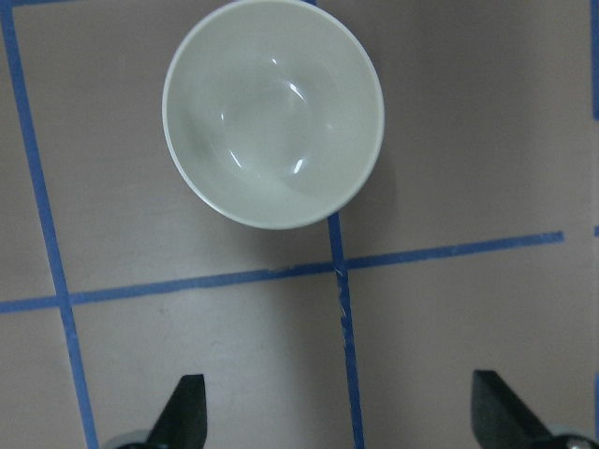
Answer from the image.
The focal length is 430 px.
Q1. the point at column 370, row 113 further from lens than the point at column 456, row 172
(Y/N)
A1. N

Q2. I want to know how far the point at column 149, row 318 is from the point at column 370, row 113. I need it in metres. Reply in plain English.
A2. The point at column 149, row 318 and the point at column 370, row 113 are 0.253 m apart.

Q3. Out of the point at column 220, row 174 and the point at column 338, row 413, which is closer in? Reply in plain English.
A3. Between the point at column 220, row 174 and the point at column 338, row 413, the one closer to the camera is the point at column 220, row 174.

Q4. I want to know how far the point at column 580, row 400 is from the camera. I need it in metres. Reply in plain English.
A4. The point at column 580, row 400 appears at a camera distance of 0.424 m.

